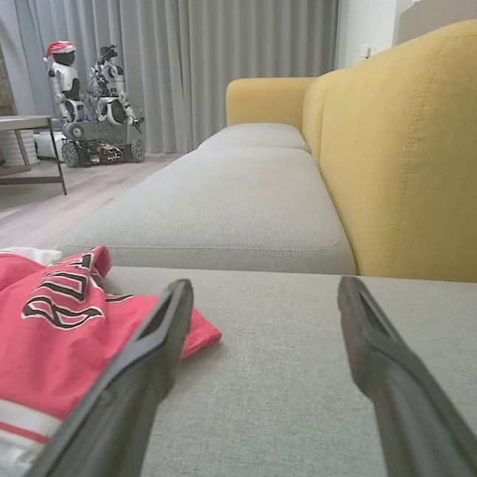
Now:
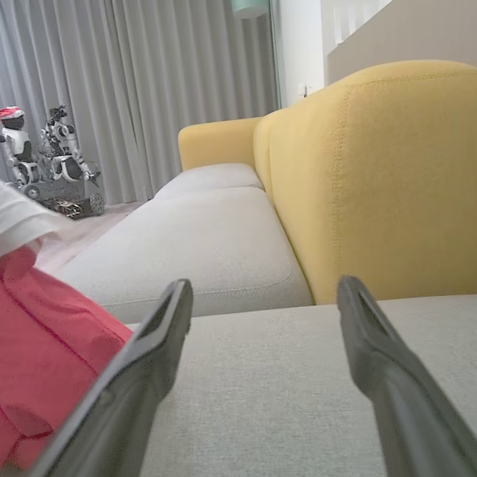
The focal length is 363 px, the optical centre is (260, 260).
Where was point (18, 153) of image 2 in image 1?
[66, 90]
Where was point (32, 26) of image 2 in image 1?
out of view
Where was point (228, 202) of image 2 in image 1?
[275, 161]
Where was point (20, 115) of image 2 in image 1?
[71, 50]
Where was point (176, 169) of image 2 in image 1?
[220, 124]
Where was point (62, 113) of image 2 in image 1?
[113, 53]
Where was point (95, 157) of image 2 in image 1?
[140, 102]
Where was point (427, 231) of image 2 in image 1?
out of view
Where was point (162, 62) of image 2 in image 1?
[218, 9]
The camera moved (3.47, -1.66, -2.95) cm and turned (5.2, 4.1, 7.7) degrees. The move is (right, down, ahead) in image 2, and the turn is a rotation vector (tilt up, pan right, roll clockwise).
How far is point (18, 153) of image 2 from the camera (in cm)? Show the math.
In image 1: (66, 90)
Lens distortion: small
Without the rotation = (66, 90) rotated by (-5.2, -4.1, -7.7) degrees = (19, 151)
Parallax in y = 151 - 153 = -2 px, too small to triangulate
Depth by eye: about 321.5 cm
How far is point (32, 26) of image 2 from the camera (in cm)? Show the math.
In image 1: out of view, so can't triangulate
Depth by eye: about 324.6 cm
